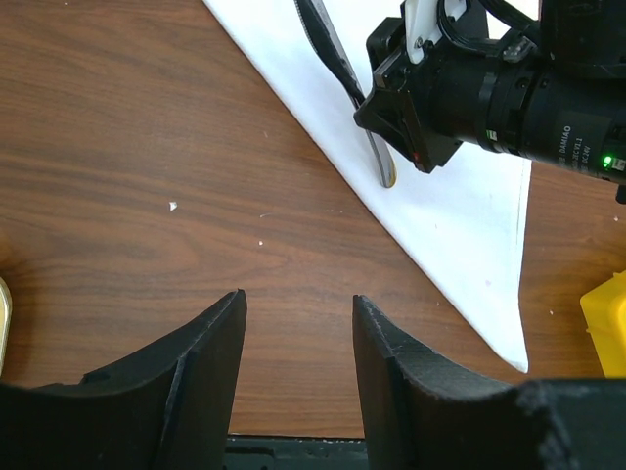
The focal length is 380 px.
Q1. Please compare the surface at (394, 384) and the surface at (598, 251) and say which is nearer to the camera.
A1. The surface at (394, 384).

Q2. Distance, the surface at (265, 409) to the surface at (394, 384)?
A2. Around 35.1 centimeters.

Q3. Find the depth of the surface at (357, 401).
A3. Around 40.6 centimeters.

Q4. How far does the surface at (441, 212) lie from the point of view of this shot?
A4. Around 40.7 centimeters.

Q5. Tell which is farther away: the surface at (526, 61) or the surface at (435, 260).
A5. The surface at (435, 260).

Q6. Tell me how far into the scene the surface at (265, 409) sits, measured from the camera.
A6. Around 38.5 centimeters.

